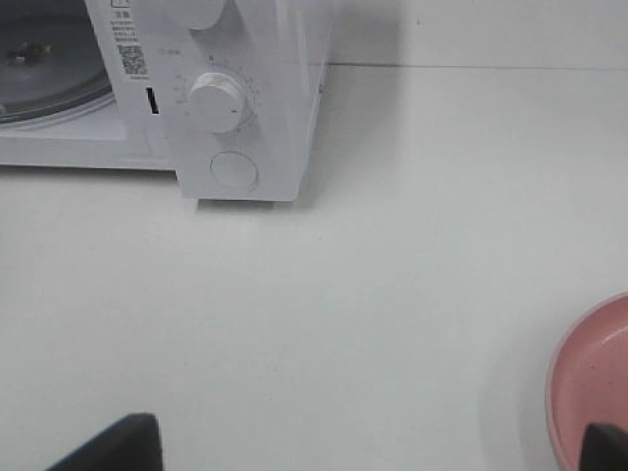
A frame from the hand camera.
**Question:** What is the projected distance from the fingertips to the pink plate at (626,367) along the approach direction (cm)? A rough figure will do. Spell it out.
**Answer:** Twenty-six centimetres

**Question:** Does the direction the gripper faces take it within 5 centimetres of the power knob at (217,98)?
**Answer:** No

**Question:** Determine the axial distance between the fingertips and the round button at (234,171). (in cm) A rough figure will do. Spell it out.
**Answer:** Forty centimetres

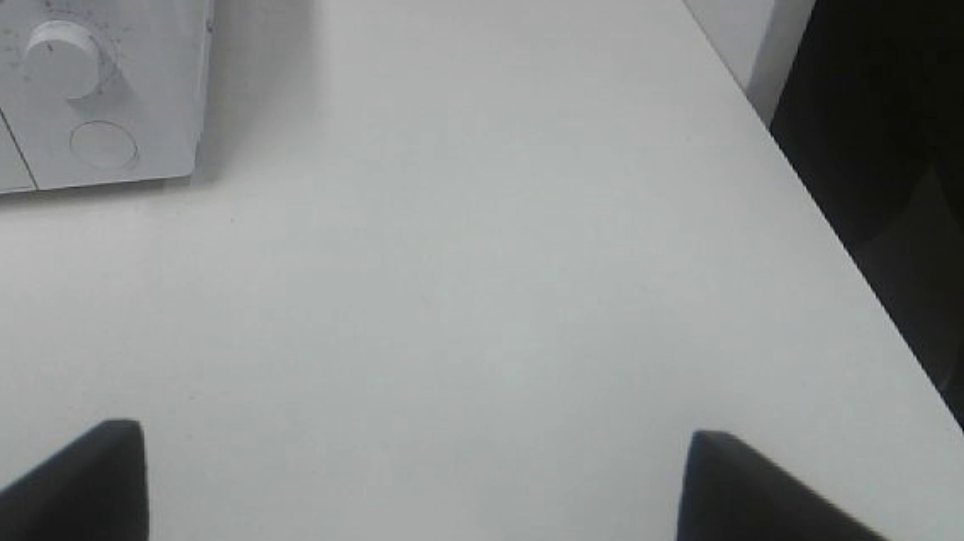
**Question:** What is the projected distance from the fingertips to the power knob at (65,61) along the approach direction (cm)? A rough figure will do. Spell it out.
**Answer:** Thirty-four centimetres

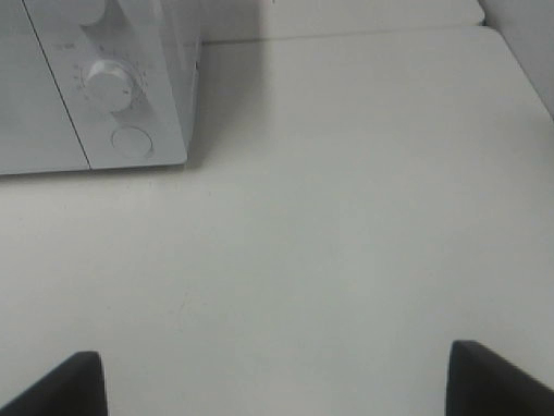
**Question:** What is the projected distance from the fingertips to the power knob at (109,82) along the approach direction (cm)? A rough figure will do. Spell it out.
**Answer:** Thirty-five centimetres

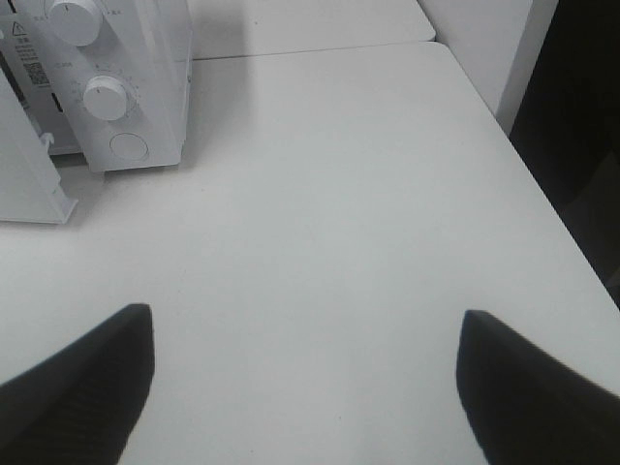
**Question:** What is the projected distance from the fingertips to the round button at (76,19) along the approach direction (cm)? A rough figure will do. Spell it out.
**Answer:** Thirty-one centimetres

